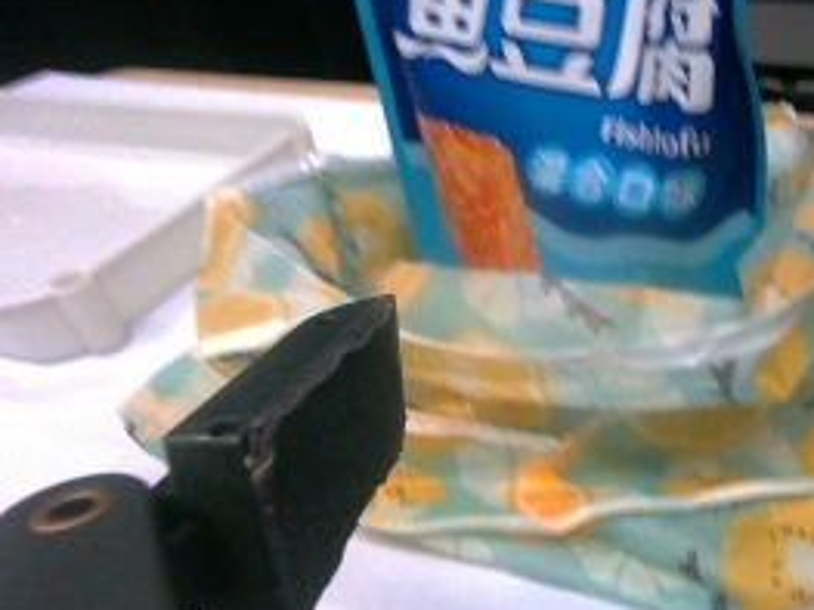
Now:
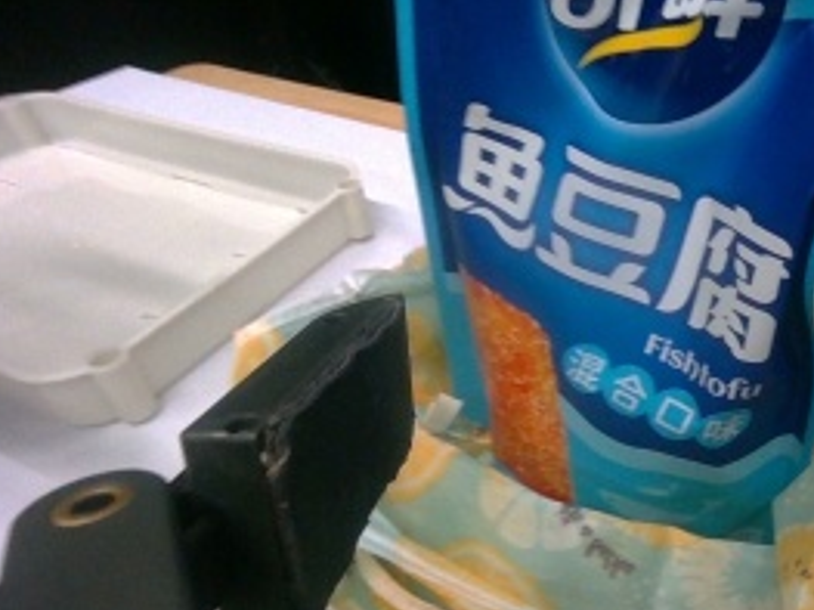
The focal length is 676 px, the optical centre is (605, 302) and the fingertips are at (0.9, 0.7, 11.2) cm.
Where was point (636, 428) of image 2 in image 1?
[602, 217]
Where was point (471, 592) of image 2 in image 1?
[465, 372]
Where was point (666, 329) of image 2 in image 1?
[618, 111]
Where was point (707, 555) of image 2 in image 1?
[682, 307]
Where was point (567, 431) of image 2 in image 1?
[539, 248]
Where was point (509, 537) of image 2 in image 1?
[494, 317]
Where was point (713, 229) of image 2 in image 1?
[648, 2]
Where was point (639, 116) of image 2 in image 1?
out of view
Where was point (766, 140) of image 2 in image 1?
out of view
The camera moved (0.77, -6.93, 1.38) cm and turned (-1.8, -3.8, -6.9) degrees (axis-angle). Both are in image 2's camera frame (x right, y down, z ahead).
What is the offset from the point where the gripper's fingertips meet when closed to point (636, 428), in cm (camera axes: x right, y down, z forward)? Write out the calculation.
Match in image 1: (602, 217)
Lens distortion: small
Without the rotation = (602, 217) rotated by (1.8, 3.8, 6.9) degrees = (658, 198)
Disparity in y = 198 - 428 = -230 px
Pixels from centre = 198 - 302 = -104 px
Depth = (focal length * move down - pixels from centre * move ahead) / disparity = (676 * (-6.93) - (-104) * 1.38) / (-230) = (-4684.68 - (-143.52)) / (-230) = -4541.16 / (-230) = 19.7 cm
Right of the camera = (x - centre x) * depth / focal length = (636 - 605) * 19.7 / 676 = 0.9 cm
Down from the camera = (y - centre y) * depth / focal length = (428 - 302) * 19.7 / 676 = 3.7 cm
From the fingertips = (right, down, depth) - fingertips = (0.9, 3.7, 19.7) - (0.9, 0.7, 11.2) = (0.0, 3.0, 8.5) cm
Is that point where the fingertips would close? no
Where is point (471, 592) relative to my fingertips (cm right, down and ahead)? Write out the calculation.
Match in image 1: (465, 372)
Lens distortion: small
Without the rotation = (465, 372) rotated by (1.8, 3.8, 6.9) degrees = (505, 336)
Disparity in y = 336 - 592 = -256 px
Pixels from centre = 336 - 302 = 34 px
Depth = (focal length * move down - pixels from centre * move ahead) / disparity = (676 * (-6.93) - 34 * 1.38) / (-256) = (-4684.68 - 46.92) / (-256) = -4731.6 / (-256) = 18.5 cm
Right of the camera = (x - centre x) * depth / focal length = (471 - 605) * 18.5 / 676 = -3.7 cm
Down from the camera = (y - centre y) * depth / focal length = (592 - 302) * 18.5 / 676 = 7.9 cm
From the fingertips = (right, down, depth) - fingertips = (-3.7, 7.9, 18.5) - (0.9, 0.7, 11.2) = (-4.6, 7.2, 7.3) cm
Is that point where the fingertips would close? no
